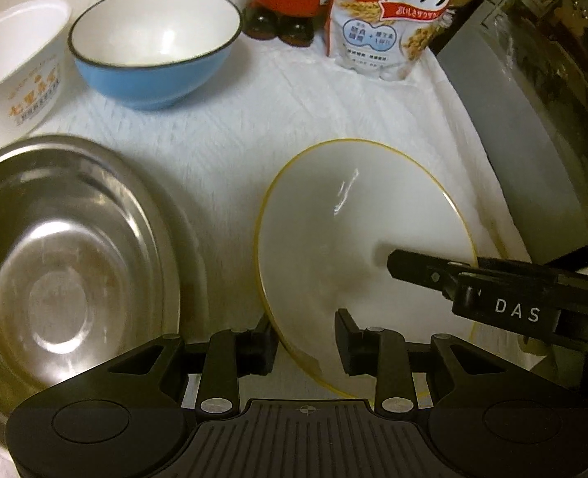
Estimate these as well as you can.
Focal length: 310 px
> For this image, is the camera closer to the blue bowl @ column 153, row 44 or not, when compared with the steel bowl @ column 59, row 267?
no
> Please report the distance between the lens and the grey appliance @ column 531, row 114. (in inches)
9.6in
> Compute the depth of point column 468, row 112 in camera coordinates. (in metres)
0.323m
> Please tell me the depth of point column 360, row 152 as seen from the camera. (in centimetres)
18.0cm
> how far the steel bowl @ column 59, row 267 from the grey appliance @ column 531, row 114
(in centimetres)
44.8cm
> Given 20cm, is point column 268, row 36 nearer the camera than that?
no
